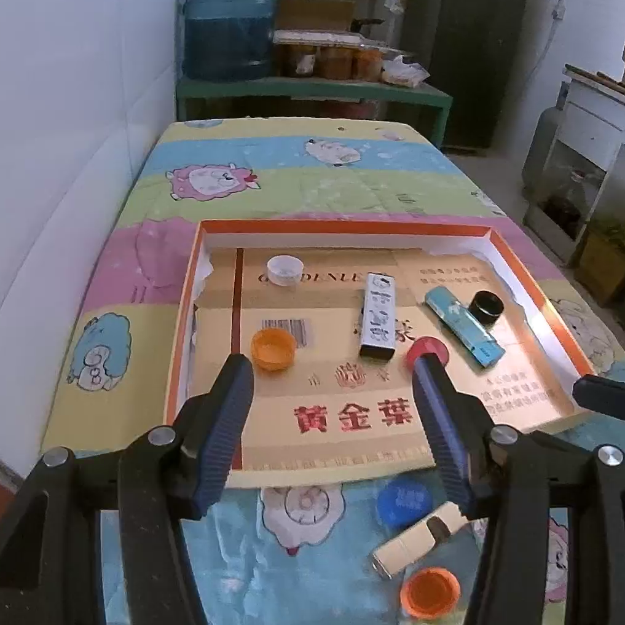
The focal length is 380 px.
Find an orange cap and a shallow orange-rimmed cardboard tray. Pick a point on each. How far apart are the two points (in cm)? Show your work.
Orange cap: pixel (273, 346), depth ≈ 25.2 cm
Shallow orange-rimmed cardboard tray: pixel (338, 415), depth ≈ 22.8 cm
Gap in the image plane ≈ 6.0 cm
Depth gap = 25.2 - 22.8 = 2.4 cm
Straight-line distance = √(gap in the image plane² + depth gap²) = √(6.0² + 2.4²) = 6.5 cm
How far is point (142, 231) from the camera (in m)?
0.357
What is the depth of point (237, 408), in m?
0.101
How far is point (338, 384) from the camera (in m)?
0.246
